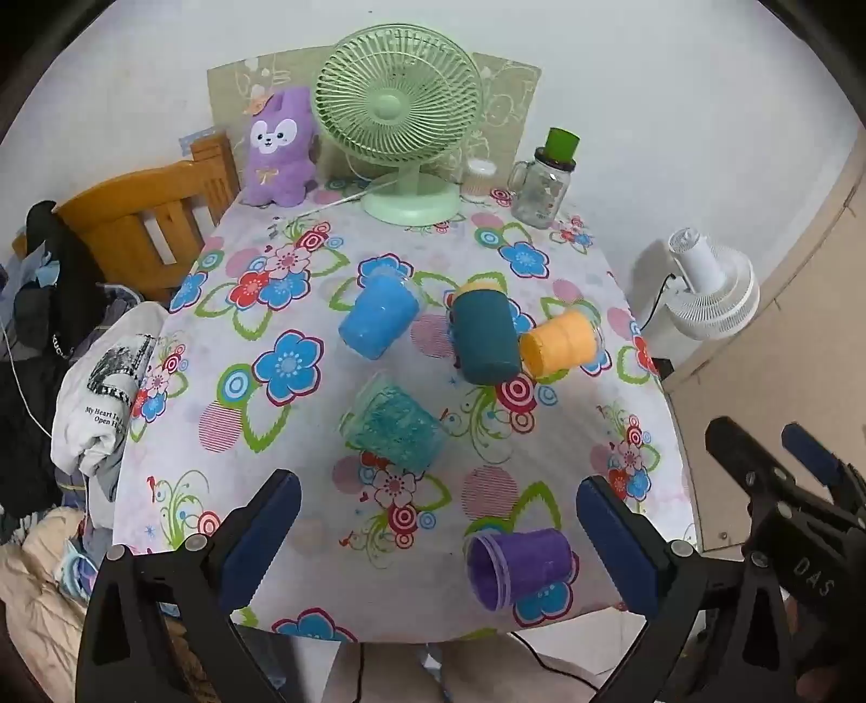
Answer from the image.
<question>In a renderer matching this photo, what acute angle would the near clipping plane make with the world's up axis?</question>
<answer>~56 deg</answer>
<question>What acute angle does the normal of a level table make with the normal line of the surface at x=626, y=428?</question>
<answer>~0 deg</answer>
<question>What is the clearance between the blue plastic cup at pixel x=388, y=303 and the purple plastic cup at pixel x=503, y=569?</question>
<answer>~7.8 inches</answer>
